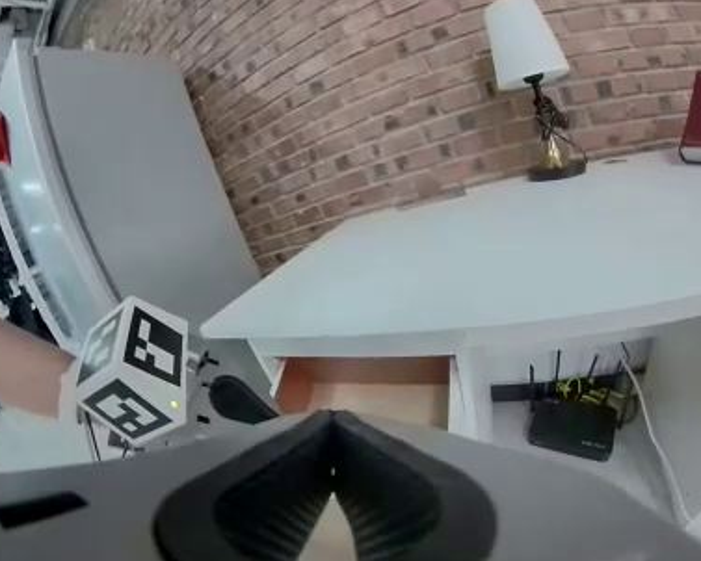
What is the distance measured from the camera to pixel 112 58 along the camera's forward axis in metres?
0.512

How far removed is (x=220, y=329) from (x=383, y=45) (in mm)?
776

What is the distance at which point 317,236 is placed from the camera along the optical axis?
3.078ft

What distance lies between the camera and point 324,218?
897 mm

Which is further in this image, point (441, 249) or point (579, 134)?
point (579, 134)

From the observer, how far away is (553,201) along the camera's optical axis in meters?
0.389

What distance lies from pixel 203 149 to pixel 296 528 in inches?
40.78

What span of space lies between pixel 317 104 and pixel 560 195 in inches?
26.46

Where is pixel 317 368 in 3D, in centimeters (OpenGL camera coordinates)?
(-6.1, -16.4, -50.5)

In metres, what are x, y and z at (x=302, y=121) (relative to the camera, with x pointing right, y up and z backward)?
(-0.142, 0.484, -0.773)

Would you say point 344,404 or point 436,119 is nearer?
point 344,404

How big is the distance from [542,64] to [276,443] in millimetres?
666

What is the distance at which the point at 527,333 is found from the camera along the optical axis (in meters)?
0.267

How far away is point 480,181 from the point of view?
686 mm

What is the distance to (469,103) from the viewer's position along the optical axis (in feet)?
1.997

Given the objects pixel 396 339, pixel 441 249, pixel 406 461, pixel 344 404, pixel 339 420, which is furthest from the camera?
pixel 344 404

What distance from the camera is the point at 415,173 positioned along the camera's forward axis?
0.739 meters
